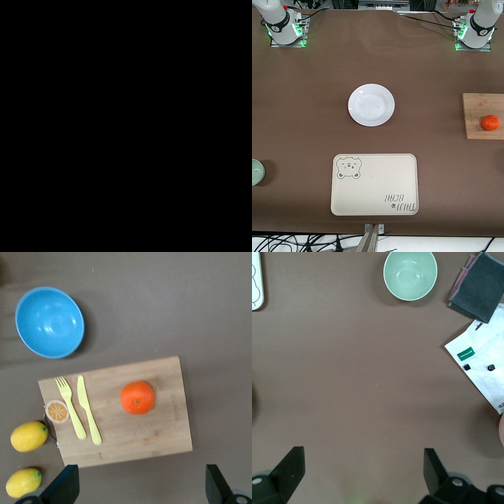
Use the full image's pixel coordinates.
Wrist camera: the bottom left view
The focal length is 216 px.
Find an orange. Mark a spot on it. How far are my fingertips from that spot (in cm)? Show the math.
Where the fingertips would meet: at (143, 469), depth ~ 16.4 cm
Orange: at (138, 397), depth ~ 45.6 cm
Ahead = object depth - fingertip depth = 45.6 - 16.4 = 29.2 cm
Right of the fingertips ~ -2.7 cm
Down from the fingertips ~ -4.2 cm
Total distance = sqrt(ahead**2 + right**2 + down**2) = sqrt(29.2**2 + (-2.7)**2 + (-4.2)**2) = 29.6 cm
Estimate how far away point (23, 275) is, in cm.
45.8
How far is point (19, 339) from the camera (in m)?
0.490
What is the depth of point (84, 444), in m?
0.541
